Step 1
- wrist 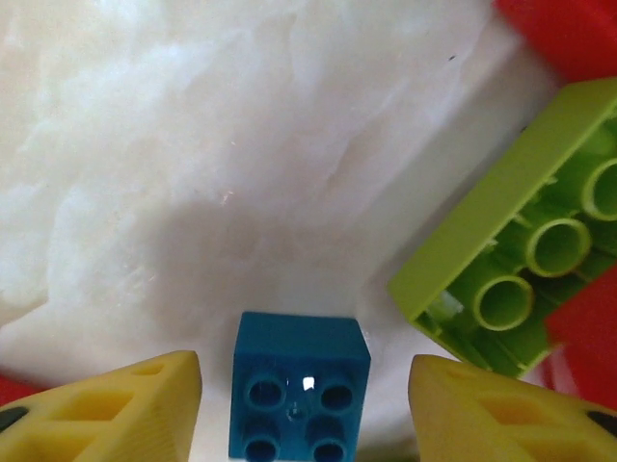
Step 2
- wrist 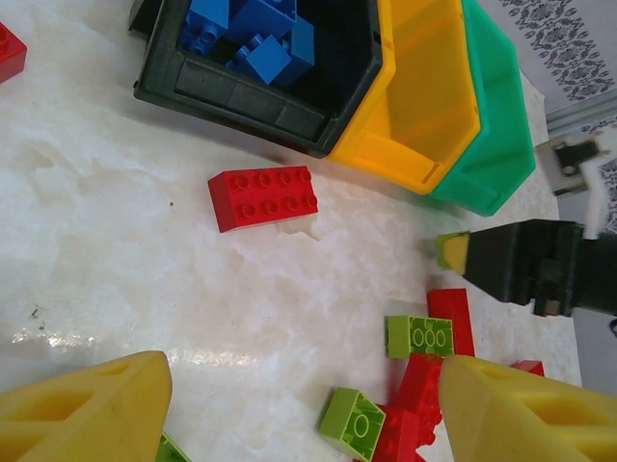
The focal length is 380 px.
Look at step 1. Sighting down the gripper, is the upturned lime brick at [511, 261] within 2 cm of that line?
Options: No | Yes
No
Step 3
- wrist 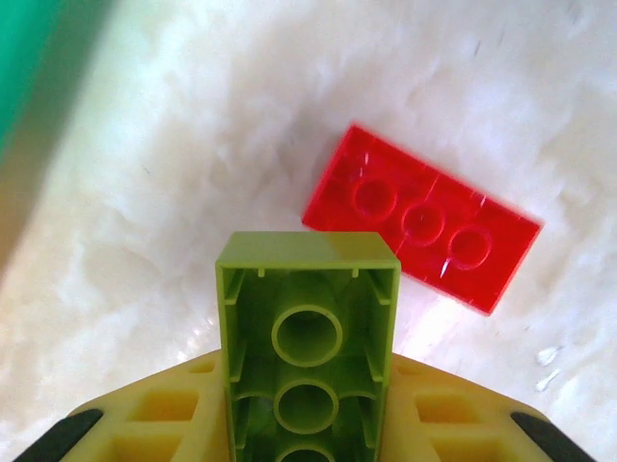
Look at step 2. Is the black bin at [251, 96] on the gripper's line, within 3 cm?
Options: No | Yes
No
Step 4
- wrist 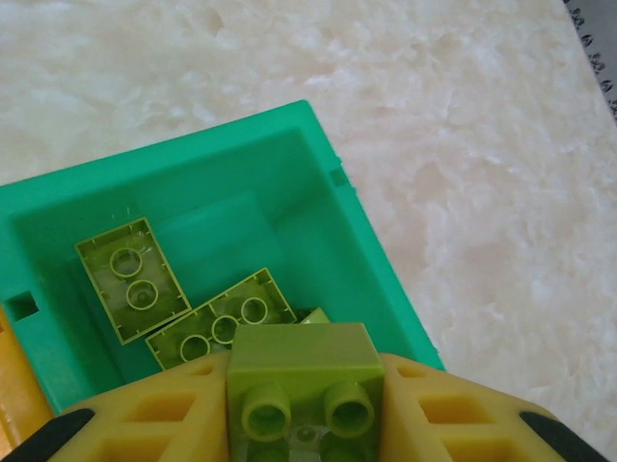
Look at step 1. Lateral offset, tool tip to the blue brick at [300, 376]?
0.1 cm left
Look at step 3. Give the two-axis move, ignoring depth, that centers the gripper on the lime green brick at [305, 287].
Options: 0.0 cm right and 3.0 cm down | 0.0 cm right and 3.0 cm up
0.0 cm right and 3.0 cm up
